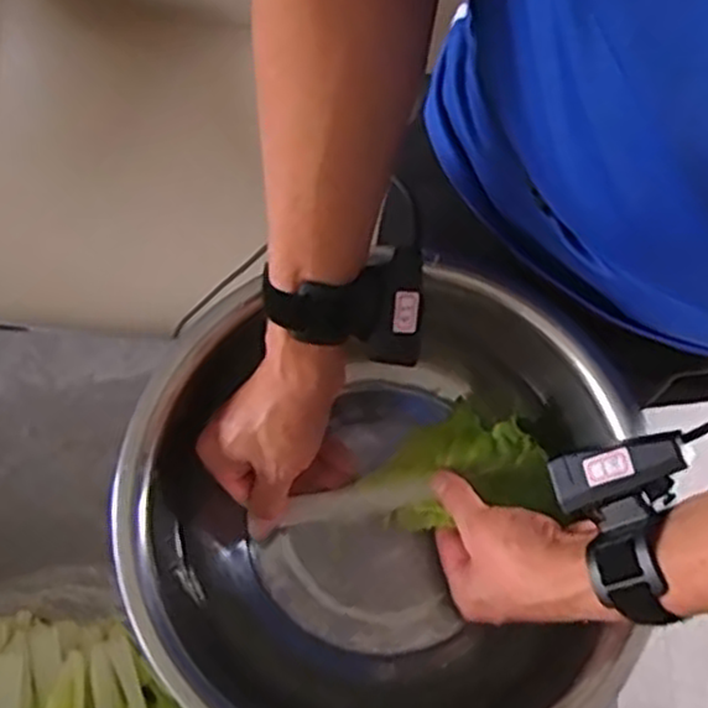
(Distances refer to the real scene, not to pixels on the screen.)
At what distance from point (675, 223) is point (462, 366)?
25.7 centimetres

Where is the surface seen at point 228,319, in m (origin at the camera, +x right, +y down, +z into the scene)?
(-0.081, -0.022, 0.519)

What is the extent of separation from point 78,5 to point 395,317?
675 mm

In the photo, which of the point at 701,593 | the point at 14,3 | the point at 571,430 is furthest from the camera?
the point at 14,3

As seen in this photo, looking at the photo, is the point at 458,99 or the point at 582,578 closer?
the point at 582,578

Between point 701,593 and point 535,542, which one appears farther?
point 535,542

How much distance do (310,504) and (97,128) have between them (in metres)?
0.617

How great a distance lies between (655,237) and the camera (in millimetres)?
376

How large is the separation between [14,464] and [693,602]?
0.453 metres

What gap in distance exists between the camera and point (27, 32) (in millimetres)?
905

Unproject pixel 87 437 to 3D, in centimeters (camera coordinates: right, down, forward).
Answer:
(-19.7, 6.2, 59.4)

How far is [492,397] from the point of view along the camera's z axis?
59.5 centimetres

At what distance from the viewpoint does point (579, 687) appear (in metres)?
0.465

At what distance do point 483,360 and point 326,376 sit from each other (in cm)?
15.3

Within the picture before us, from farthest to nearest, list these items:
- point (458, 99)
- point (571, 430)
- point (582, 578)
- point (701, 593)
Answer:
1. point (571, 430)
2. point (458, 99)
3. point (582, 578)
4. point (701, 593)

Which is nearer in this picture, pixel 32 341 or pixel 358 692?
pixel 358 692

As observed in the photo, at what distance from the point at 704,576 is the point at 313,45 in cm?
30.2

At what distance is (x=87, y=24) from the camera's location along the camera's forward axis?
3.081ft

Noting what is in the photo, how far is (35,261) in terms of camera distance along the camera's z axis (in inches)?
36.56

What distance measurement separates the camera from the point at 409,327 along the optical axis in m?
0.484

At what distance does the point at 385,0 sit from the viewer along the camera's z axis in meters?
0.375

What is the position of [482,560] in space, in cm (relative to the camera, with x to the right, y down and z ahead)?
(7.5, 12.1, 48.3)

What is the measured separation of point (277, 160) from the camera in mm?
416
